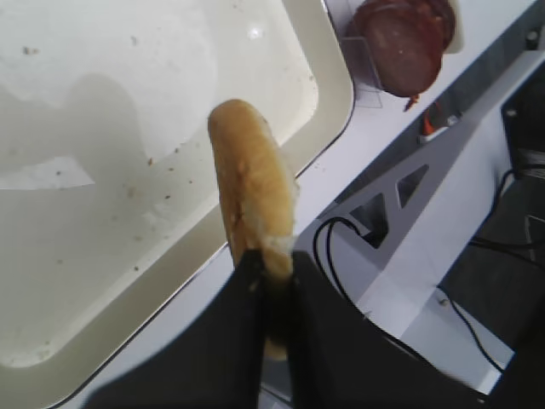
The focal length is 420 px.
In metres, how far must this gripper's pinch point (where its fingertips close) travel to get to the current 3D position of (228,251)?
0.155

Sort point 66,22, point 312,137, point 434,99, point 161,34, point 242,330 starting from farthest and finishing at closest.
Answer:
1. point 434,99
2. point 312,137
3. point 161,34
4. point 66,22
5. point 242,330

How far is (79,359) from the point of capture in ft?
0.705

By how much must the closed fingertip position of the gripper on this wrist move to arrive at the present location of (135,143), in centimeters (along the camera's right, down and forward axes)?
(-7.2, -4.9, 9.5)

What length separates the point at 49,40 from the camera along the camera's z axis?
0.182 metres

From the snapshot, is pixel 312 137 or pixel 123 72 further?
pixel 312 137

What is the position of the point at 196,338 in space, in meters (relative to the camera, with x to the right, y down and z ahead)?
(-0.013, 0.027, 0.073)

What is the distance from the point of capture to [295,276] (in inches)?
3.92

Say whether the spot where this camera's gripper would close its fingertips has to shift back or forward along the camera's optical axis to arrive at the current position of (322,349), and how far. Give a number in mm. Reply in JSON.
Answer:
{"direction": "back", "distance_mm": 52}

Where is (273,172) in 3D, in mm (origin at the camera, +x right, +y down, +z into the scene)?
(0, -3, 111)

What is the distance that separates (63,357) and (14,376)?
0.074 ft

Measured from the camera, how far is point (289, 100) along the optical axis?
0.267m

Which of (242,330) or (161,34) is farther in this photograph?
(161,34)

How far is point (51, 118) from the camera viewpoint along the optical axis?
0.190 meters

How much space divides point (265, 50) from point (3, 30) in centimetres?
13.0

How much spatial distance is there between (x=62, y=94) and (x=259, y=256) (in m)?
0.135

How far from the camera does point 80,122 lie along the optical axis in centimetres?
19.8

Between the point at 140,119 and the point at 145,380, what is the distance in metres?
0.174

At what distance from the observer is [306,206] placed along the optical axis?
0.302m

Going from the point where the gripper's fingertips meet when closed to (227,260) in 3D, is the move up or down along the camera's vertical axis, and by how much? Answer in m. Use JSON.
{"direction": "down", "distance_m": 0.021}

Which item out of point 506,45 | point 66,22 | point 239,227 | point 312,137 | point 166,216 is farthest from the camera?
point 506,45

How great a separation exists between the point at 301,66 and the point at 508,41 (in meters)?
0.251

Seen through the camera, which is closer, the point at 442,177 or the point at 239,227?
the point at 239,227

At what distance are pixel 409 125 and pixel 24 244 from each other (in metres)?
0.311

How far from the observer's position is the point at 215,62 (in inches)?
9.03

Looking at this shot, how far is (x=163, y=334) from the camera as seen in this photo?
0.854 ft

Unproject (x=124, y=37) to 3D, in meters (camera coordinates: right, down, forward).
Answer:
(-0.071, -0.070, 0.200)
